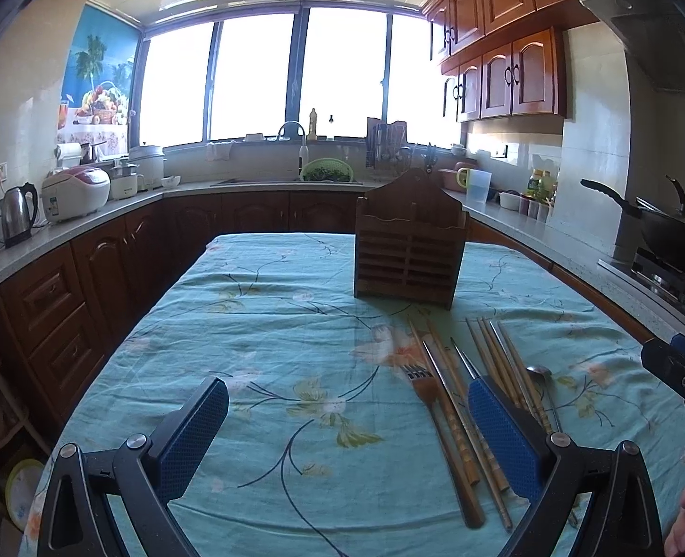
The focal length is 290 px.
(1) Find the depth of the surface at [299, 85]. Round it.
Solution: Around 1.7 m.
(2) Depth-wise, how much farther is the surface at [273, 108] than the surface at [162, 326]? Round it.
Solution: Around 1.4 m.
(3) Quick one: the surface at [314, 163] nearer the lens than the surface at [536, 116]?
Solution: Nope.
